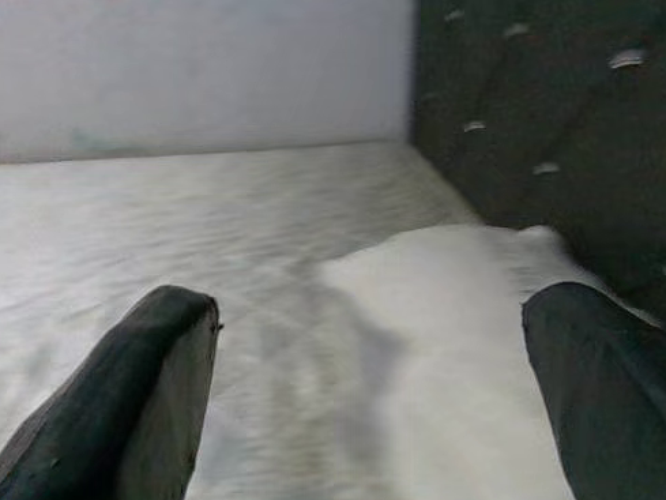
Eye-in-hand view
estimated depth of the surface at <245, 444> (mm) = 601
nearest pick (the surface at <345, 442>, the surface at <70, 281>) = surface at <345, 442>
camera range to the surface at <30, 443> (mm) = 60
depth of the surface at <45, 247> (mm) = 996
camera range to the surface at <486, 344> (mm) = 496
distance from camera to the surface at <12, 241> (mm) = 1019
